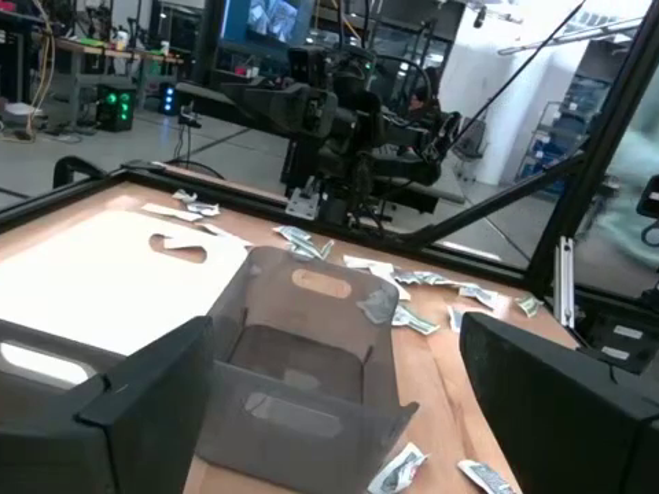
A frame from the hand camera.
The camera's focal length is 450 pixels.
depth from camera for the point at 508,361 8.8 cm.
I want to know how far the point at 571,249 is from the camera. 72.6 cm.
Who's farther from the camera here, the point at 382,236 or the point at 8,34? The point at 8,34.
